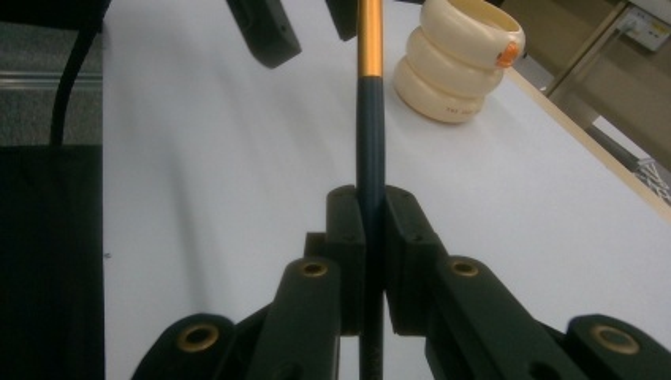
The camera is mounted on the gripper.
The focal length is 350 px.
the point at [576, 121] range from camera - 187.5 cm
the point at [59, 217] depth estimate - 22.9 cm
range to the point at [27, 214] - 22.9 cm
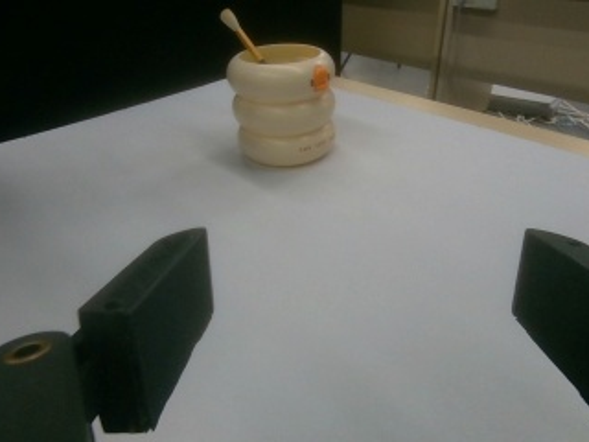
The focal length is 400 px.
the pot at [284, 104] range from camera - 36.4 cm
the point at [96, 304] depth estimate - 6.8 cm
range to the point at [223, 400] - 21.0 cm
